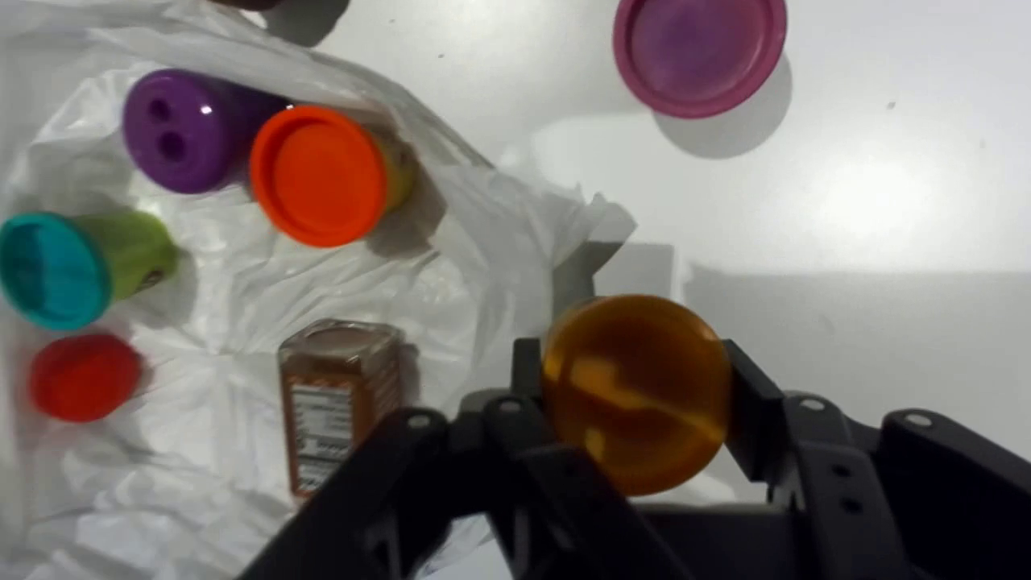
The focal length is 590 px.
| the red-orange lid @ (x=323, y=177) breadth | 5.3 centimeters |
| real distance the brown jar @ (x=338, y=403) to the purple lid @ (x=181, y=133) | 12.1 centimeters |
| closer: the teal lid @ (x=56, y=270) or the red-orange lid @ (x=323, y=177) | the red-orange lid |
